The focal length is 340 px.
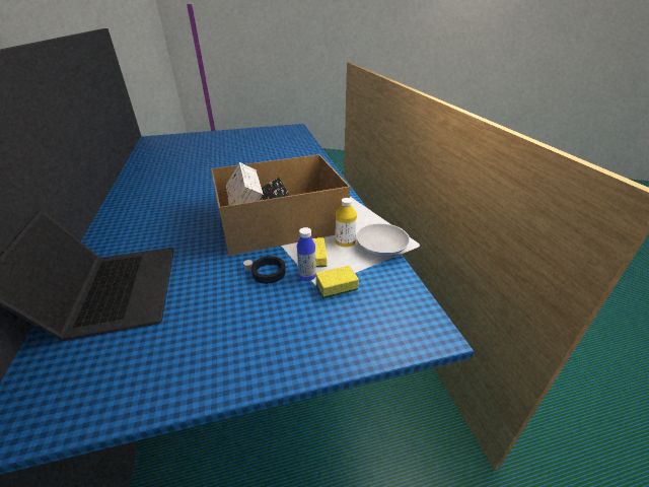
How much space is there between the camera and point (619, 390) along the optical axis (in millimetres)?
1507

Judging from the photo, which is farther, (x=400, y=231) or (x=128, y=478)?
(x=128, y=478)

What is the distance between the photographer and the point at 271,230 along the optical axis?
106.4 cm

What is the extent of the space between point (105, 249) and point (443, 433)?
1.408 metres

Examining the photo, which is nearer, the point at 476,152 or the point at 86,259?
the point at 86,259

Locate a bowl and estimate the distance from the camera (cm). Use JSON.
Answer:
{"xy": [382, 238], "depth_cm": 112.8}

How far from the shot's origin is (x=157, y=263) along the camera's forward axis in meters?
1.018

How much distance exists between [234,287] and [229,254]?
0.152 meters

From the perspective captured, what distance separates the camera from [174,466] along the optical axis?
1269 millimetres

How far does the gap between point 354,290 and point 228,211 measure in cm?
42.1

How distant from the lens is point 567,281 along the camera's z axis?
0.838 meters

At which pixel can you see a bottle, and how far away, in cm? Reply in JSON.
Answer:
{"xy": [346, 224], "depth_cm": 105.0}

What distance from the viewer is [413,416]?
1416mm

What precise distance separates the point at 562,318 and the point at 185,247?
1.093 m

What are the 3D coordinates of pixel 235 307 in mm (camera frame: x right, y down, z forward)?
(-228, 166, 882)

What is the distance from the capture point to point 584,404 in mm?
1455

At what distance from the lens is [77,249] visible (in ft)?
3.200

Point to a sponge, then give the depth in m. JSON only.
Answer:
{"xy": [336, 281], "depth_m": 0.903}

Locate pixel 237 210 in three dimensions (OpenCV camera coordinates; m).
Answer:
(-0.250, -0.095, 0.989)

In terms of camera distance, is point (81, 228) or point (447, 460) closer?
point (81, 228)
